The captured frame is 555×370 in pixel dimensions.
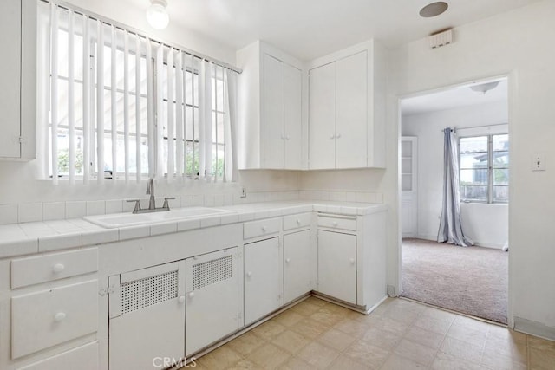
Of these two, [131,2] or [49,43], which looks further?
[131,2]

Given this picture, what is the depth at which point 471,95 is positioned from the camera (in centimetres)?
442

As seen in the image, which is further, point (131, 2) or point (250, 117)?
point (250, 117)

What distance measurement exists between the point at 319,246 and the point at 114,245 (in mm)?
1811

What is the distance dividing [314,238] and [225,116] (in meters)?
1.47

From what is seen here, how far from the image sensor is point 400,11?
2.19 meters

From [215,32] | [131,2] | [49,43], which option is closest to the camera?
[49,43]

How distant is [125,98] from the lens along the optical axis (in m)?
2.01

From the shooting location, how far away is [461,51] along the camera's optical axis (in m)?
2.41

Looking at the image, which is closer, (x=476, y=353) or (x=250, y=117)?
(x=476, y=353)

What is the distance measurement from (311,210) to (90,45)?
7.17 ft

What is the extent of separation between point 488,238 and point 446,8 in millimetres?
4170

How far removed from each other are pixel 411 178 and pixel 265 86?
4048mm

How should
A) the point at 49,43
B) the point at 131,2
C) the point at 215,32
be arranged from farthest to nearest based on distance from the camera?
1. the point at 215,32
2. the point at 131,2
3. the point at 49,43

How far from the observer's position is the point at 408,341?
2.01 meters

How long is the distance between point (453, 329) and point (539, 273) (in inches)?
29.6

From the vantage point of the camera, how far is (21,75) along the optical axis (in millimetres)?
1438

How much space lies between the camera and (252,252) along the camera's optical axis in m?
2.16

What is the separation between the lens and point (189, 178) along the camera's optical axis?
94.5 inches

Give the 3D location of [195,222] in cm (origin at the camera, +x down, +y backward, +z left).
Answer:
(24, -177, 52)

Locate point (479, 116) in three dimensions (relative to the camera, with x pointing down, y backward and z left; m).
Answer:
(-1.21, -4.93, -3.56)

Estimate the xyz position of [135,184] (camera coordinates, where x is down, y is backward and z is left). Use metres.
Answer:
(-0.01, -2.11, 1.07)

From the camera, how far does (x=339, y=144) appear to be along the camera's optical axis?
288 cm
